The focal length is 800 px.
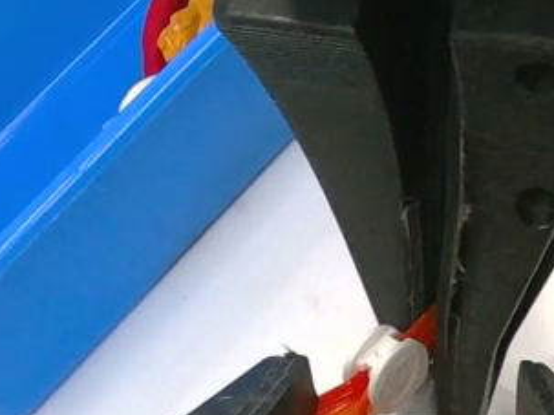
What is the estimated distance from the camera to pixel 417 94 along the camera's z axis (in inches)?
5.07

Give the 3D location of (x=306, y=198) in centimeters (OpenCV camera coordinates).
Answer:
(2.1, -0.6, 53.2)

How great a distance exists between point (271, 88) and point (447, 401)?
0.257 ft

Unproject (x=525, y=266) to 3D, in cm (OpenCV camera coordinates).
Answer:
(4.4, 1.0, 13.6)

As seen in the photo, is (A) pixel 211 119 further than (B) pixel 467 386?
Yes

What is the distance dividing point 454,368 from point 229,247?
39.2cm

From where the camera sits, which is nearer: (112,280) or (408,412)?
(408,412)

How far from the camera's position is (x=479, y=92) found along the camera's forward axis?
107 mm

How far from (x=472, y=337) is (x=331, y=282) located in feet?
1.112

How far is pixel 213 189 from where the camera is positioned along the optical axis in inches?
21.09

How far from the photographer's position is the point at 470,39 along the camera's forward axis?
0.099 meters

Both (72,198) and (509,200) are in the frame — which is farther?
(72,198)

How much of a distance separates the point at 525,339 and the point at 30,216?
0.270 metres

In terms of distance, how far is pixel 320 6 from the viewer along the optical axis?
0.354ft

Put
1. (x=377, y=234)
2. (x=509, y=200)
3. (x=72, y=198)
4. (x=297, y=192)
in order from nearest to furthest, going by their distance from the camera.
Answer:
(x=509, y=200) < (x=377, y=234) < (x=72, y=198) < (x=297, y=192)

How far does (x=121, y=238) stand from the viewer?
0.506m

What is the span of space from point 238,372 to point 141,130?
15.1cm

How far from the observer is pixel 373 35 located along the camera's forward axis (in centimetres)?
11.1

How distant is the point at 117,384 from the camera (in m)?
0.528

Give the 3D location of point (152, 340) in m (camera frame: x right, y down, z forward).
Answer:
(-0.078, 0.087, 0.533)

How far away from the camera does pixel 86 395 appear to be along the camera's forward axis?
53.6 centimetres

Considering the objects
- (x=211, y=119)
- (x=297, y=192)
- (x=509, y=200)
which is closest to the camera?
(x=509, y=200)

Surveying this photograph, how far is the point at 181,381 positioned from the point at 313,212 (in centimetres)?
13.4
